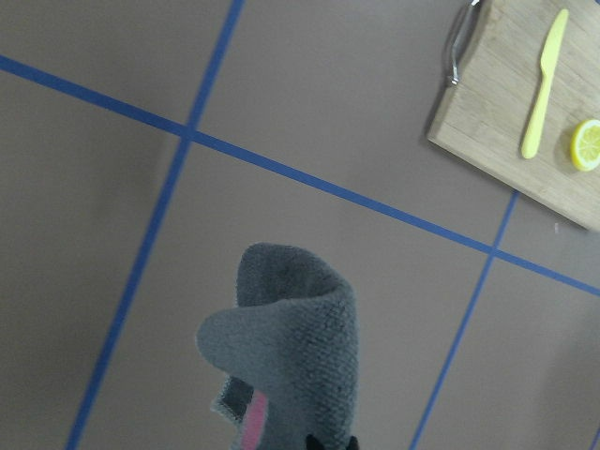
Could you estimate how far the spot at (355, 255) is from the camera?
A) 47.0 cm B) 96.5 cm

A) 47.0 cm

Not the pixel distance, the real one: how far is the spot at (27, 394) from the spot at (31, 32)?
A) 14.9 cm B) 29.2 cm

B) 29.2 cm

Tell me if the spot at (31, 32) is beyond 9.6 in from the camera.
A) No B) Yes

B) Yes

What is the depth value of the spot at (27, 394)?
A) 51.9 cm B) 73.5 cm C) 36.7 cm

C) 36.7 cm

